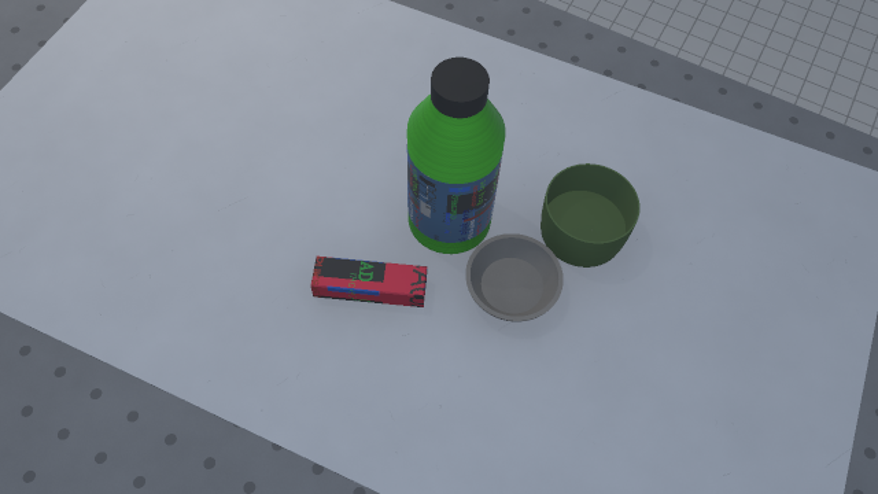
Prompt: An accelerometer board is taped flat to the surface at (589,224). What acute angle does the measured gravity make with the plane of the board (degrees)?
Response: 90

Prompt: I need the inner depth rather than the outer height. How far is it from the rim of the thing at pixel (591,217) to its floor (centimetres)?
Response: 3

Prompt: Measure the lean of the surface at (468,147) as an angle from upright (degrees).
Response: 28

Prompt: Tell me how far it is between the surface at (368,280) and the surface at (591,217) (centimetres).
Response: 15

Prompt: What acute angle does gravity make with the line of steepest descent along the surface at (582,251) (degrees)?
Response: 2

